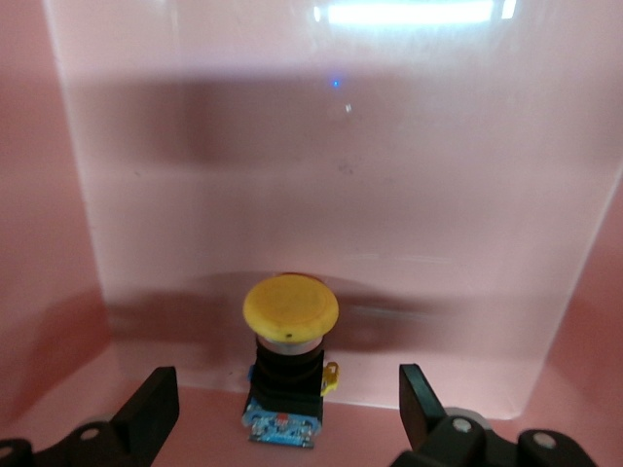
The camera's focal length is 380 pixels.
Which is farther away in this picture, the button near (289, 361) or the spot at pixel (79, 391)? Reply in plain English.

Of the two, the button near (289, 361) and the spot at pixel (79, 391), the farther is the spot at pixel (79, 391).

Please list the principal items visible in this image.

Push button, pink bin, black gripper fingers

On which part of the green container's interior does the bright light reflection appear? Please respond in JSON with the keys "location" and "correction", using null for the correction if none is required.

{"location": "near the top of the image, right of centre", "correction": "The container is pink, not green."}

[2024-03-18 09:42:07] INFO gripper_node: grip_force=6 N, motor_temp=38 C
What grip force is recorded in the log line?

6 N

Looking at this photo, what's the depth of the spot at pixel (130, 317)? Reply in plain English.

In this image, the depth of the spot at pixel (130, 317) is roughly 0.196 metres.

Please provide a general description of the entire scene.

The view looks into a pink, smooth-walled container that reflects a bright light near the top. A push-button component with a rounded cap and a blue lower section rests near the lower centre. Two black gripper fingers extend into view from the lower left and lower right.

